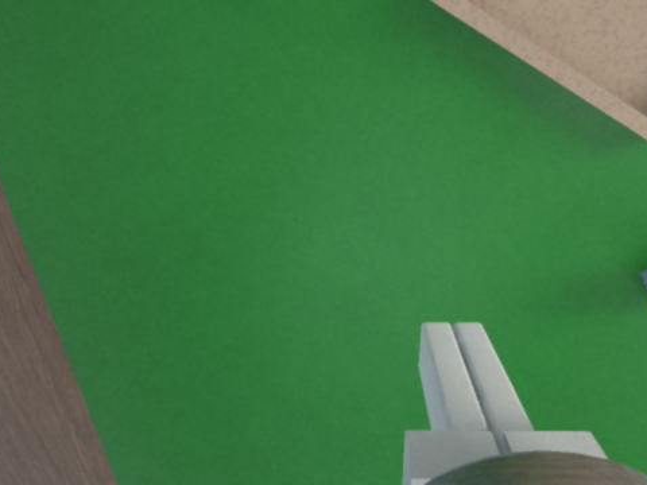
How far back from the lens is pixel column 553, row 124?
About 20.5 centimetres.

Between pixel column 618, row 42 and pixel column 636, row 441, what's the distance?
My estimate is 28.0 centimetres.

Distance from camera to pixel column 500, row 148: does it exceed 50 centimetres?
Nope

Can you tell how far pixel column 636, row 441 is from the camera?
About 27.8 centimetres from the camera.

